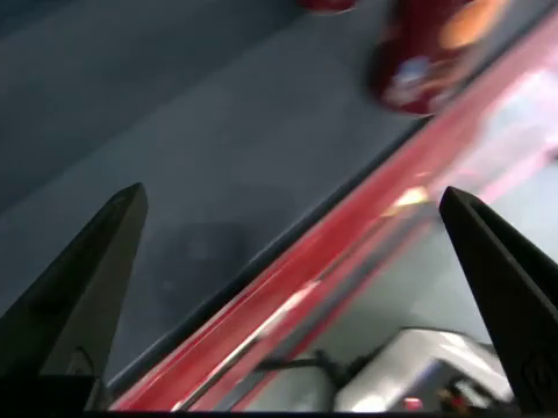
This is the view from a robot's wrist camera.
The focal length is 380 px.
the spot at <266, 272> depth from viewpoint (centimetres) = 24.1
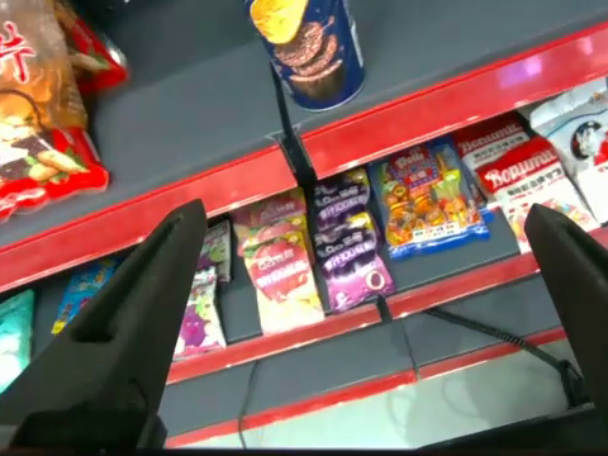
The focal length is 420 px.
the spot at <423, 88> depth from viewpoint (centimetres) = 31.8
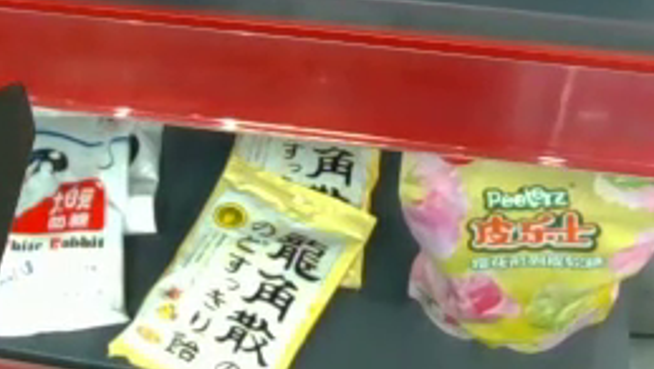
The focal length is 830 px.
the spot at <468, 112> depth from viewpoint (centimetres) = 25.9
